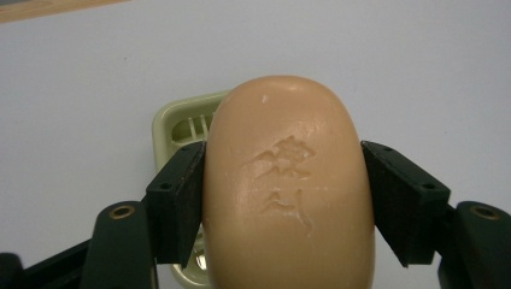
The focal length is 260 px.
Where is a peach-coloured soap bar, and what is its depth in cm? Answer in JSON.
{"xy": [288, 223], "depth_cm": 7.0}
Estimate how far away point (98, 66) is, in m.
0.24
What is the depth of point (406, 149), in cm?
20.4
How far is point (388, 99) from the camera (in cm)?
22.8
